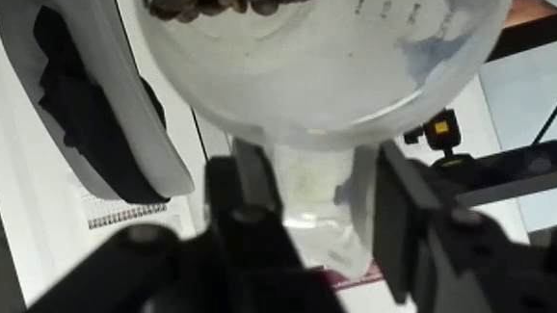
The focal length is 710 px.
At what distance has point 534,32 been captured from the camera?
781 millimetres

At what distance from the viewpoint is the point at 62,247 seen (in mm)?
2686

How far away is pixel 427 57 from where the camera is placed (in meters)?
0.184

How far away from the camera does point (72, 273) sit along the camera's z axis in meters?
0.111

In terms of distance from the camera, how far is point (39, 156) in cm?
264.7

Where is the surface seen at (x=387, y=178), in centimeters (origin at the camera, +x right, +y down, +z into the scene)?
(2.2, 0.4, 15.1)

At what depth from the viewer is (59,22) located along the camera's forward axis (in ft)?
4.083

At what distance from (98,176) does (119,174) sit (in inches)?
3.76

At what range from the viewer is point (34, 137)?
263.9cm

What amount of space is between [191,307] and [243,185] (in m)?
0.035

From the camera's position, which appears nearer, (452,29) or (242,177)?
(242,177)

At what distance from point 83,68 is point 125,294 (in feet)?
4.048

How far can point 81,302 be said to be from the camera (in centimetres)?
10.3

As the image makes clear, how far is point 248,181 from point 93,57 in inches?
45.61

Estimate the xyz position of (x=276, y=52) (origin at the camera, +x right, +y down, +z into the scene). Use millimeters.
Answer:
(-1, -28, 193)

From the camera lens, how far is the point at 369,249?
0.163 metres

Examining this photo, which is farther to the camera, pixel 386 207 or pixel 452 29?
pixel 452 29

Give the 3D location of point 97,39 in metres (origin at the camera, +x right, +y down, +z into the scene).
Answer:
(-0.322, -0.209, 1.219)

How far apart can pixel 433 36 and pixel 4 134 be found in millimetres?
2677

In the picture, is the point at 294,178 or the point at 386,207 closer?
the point at 386,207
